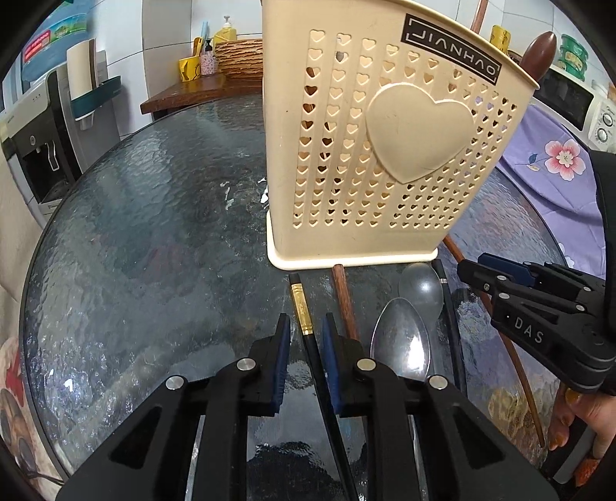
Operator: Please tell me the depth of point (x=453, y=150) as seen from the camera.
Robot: ~90 mm
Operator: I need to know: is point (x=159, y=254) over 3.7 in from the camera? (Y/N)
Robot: Y
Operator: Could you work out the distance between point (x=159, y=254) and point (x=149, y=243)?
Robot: ~19 mm
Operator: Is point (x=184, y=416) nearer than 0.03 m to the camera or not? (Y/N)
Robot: N
